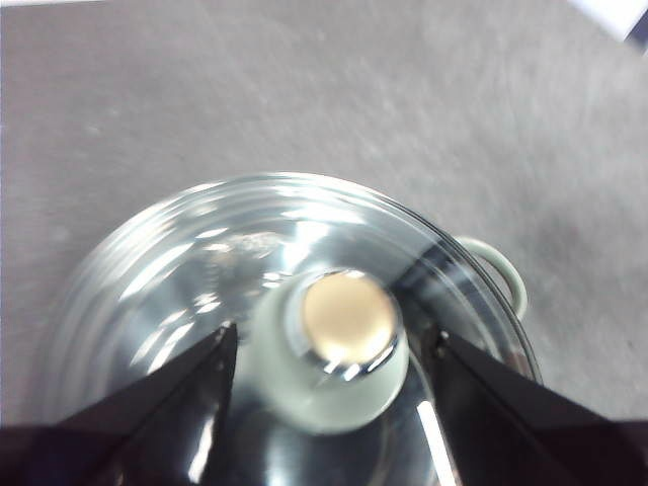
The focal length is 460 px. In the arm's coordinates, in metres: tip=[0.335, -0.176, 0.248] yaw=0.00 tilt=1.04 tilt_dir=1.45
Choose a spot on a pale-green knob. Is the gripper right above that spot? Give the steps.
Pale-green knob: pixel (340, 349)
Where the gripper would land: (301, 409)
Error right in the picture ≈ 0.011 m
Error up in the picture ≈ 0.015 m
Picture right, in the arm's axes = (cos(yaw), sin(yaw)) = (cos(0.00), sin(0.00)) = (1.000, 0.000)
Picture up, in the arm's axes = (-sin(yaw), cos(yaw)) = (0.000, 1.000)
Move = error right * picture right + error up * picture up = 0.011 * (1.000, 0.000) + 0.015 * (0.000, 1.000) = (0.011, 0.015) m
Goal = tip + move = (0.335, -0.176) + (0.011, 0.015) = (0.346, -0.161) m
Length of the move = sqrt(0.011^2 + 0.015^2) = 0.019 m
Lined up (within 0.02 m)? 0.019 < 0.02, so yes
